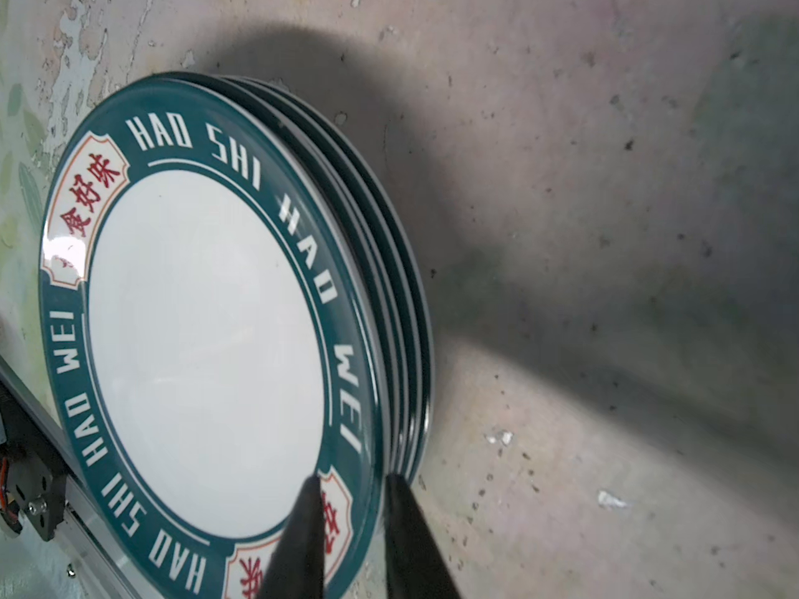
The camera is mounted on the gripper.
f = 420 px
would the gripper's fingertips end up beyond the round white teal-rimmed plate at [211, 339] after going 20 centimeters forward? Return a boolean.

true

If the robot moves its gripper to the left, does the gripper head away from the round white teal-rimmed plate at [211, 339]? Return a boolean.

false

